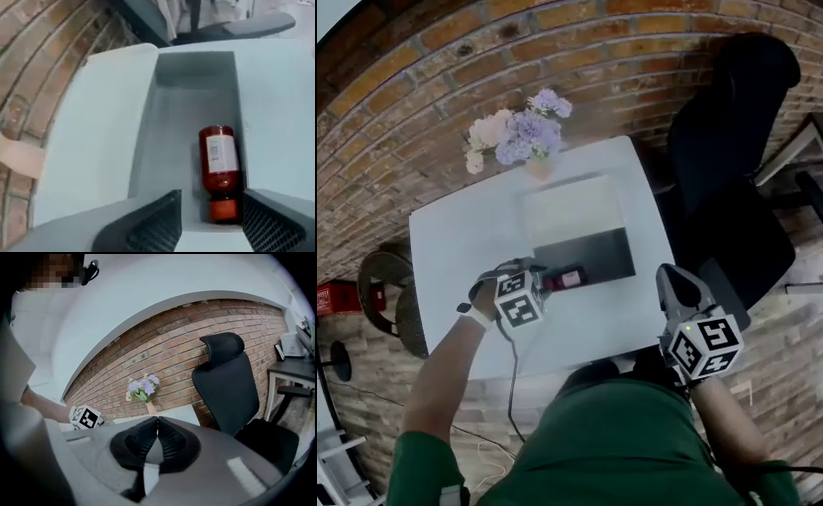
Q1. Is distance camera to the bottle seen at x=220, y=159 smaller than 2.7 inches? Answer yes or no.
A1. No.

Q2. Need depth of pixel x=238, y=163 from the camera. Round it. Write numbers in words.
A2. Six inches.

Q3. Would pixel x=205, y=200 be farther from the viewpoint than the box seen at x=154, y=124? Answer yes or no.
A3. No.

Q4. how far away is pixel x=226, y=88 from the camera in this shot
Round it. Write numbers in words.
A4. Nine inches.

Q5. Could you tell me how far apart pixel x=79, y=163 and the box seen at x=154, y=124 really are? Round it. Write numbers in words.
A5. Five inches.

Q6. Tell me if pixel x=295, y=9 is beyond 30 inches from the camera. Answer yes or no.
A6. Yes.

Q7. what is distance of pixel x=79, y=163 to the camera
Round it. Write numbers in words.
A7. Eight inches.

